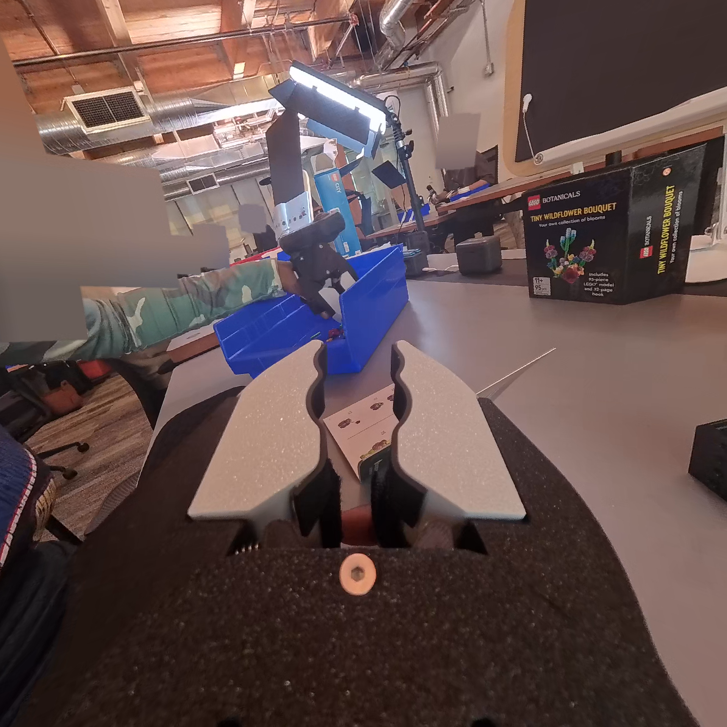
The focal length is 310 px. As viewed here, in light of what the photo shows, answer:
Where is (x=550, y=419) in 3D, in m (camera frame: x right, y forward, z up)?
(0.138, 0.225, -0.041)

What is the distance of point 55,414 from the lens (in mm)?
3326

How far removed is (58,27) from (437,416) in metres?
5.41

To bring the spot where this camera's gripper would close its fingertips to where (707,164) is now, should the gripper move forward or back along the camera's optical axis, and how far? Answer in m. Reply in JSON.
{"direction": "forward", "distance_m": 0.984}

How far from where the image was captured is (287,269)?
0.48 meters

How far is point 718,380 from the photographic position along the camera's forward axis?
208mm

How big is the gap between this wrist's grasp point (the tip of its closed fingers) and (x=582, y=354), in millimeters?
242

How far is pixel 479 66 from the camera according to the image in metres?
4.33

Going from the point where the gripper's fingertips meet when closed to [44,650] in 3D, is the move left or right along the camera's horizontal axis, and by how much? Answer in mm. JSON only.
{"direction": "left", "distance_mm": 208}

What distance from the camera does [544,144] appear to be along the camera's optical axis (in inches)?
16.37

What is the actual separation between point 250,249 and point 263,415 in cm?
518.1

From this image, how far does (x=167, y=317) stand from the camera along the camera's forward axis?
1.488ft

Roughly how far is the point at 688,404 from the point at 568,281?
8.40 inches

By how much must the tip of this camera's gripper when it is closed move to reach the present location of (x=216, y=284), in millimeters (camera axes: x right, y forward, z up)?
(-220, 316, 111)

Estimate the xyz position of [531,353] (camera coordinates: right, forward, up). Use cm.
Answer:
(16.8, 30.6, 1.0)

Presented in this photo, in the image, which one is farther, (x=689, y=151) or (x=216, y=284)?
(x=216, y=284)

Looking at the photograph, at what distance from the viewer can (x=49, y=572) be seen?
0.787 feet

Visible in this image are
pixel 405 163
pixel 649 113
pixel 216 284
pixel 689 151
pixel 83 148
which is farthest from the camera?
pixel 83 148

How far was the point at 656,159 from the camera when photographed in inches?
10.71

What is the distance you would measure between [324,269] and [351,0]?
504.1 cm

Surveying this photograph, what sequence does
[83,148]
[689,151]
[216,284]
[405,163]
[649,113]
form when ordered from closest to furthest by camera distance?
[689,151] < [649,113] < [216,284] < [405,163] < [83,148]

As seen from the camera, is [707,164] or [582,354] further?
[707,164]

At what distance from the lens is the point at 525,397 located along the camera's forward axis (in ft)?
0.83

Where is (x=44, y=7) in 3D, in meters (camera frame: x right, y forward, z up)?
(-2.940, 2.811, 3.278)

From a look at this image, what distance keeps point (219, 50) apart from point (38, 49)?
6.146 ft

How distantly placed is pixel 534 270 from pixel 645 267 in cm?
11.2

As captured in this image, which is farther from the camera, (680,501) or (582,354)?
(582,354)
